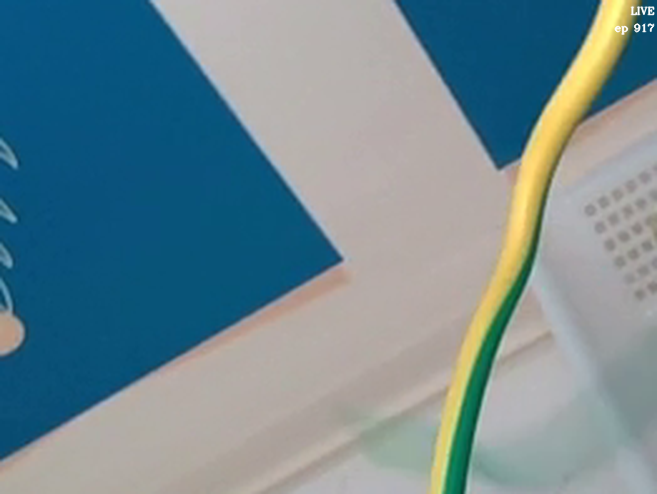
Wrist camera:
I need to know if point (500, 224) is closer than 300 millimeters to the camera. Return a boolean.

False

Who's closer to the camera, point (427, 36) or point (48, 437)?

point (427, 36)

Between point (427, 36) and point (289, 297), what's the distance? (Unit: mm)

209

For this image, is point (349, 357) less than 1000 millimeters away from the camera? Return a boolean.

True

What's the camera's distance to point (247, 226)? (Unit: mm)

674

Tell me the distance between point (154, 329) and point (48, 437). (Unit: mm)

122

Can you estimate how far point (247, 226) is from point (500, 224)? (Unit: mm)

174

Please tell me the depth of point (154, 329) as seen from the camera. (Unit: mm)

709

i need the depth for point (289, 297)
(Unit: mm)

702

